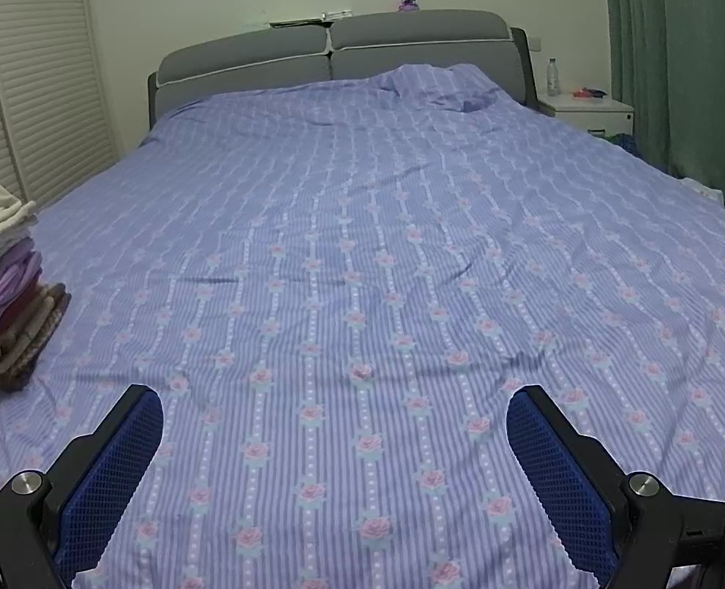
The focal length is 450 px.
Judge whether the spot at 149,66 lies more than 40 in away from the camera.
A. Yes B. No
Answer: A
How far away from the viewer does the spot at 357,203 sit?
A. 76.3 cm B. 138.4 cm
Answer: A
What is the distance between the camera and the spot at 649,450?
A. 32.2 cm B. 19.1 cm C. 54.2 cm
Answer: A
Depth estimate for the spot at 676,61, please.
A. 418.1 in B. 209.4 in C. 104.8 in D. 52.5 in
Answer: D
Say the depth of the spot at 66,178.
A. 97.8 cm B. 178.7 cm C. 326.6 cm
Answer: B
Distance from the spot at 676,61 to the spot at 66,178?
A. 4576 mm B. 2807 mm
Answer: B
